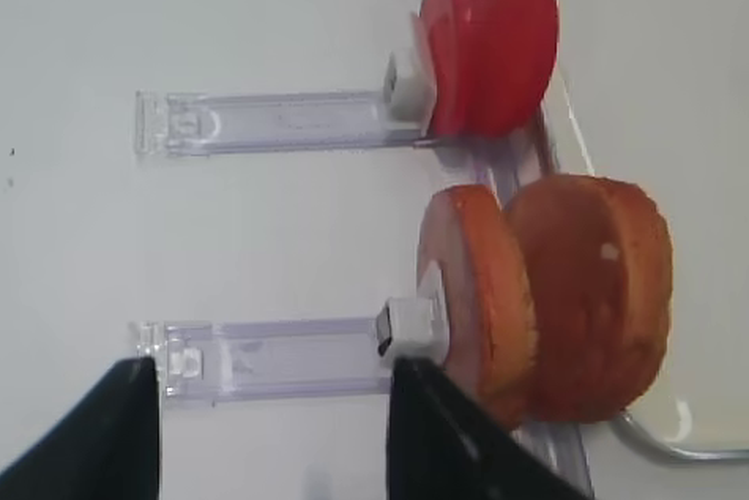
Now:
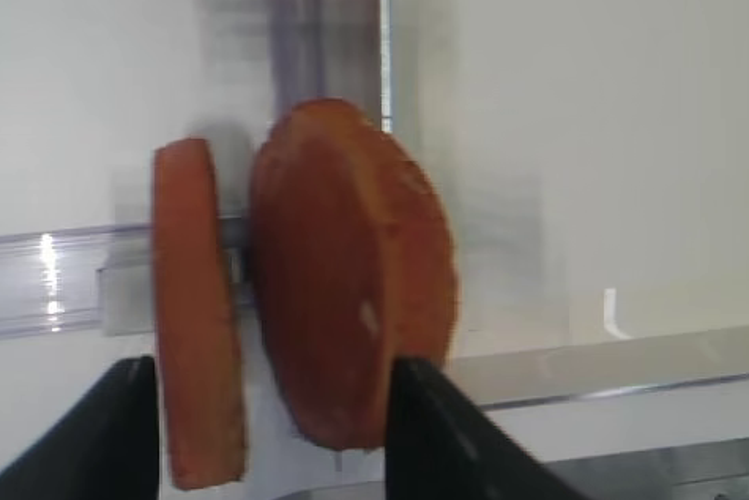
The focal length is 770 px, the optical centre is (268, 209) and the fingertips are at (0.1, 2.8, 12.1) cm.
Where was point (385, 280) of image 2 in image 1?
[616, 218]
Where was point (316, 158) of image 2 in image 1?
[544, 195]
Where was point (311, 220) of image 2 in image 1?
[546, 238]
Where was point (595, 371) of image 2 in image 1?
out of view
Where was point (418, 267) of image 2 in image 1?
[636, 209]
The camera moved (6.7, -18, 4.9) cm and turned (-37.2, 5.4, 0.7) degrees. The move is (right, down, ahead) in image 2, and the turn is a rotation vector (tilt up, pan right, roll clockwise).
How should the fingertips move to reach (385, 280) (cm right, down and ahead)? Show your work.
Same point in image 1: (616, 218)
Lens distortion: small
With the camera's turn undone = (616, 218) rotated by (37.2, -5.4, -0.7) degrees = (597, -354)
Disparity in y = -354 − 280 = -634 px
Pixels from centre = -354 − 209 = -563 px
Depth = (focal length × move down − pixels from centre × move ahead) ÷ disparity = (770 × (-18) − (-563) × 4.9) ÷ (-634) = (-13860 − (-2758.7)) ÷ (-634) = -11101.3 ÷ (-634) = 17.5 cm
Right of the camera = (x − centre x) × depth ÷ focal length = (385 − 268) × 17.5 ÷ 770 = 2.7 cm
Down from the camera = (y − centre y) × depth ÷ focal length = (280 − 209) × 17.5 ÷ 770 = 1.6 cm
From the fingertips = (right, down, depth) − fingertips = (2.7, 1.6, 17.5) − (0.1, 2.8, 12.1) = (2.6, -1.2, 5.4) cm
Is that point where the fingertips would close? no
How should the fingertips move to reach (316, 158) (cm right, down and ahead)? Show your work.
Same point in image 1: (544, 195)
Lens distortion: small
With the camera's turn undone = (544, 195) rotated by (37.2, -5.4, -0.7) degrees = (520, -391)
Disparity in y = -391 − 158 = -549 px
Pixels from centre = -391 − 209 = -600 px
Depth = (focal length × move down − pixels from centre × move ahead) ÷ disparity = (770 × (-18) − (-600) × 4.9) ÷ (-549) = (-13860 − (-2940)) ÷ (-549) = -10920 ÷ (-549) = 19.9 cm
Right of the camera = (x − centre x) × depth ÷ focal length = (316 − 268) × 19.9 ÷ 770 = 1.2 cm
Down from the camera = (y − centre y) × depth ÷ focal length = (158 − 209) × 19.9 ÷ 770 = -1.3 cm
From the fingertips = (right, down, depth) − fingertips = (1.2, -1.3, 19.9) − (0.1, 2.8, 12.1) = (1.1, -4.1, 7.8) cm
Is that point where the fingertips would close? no
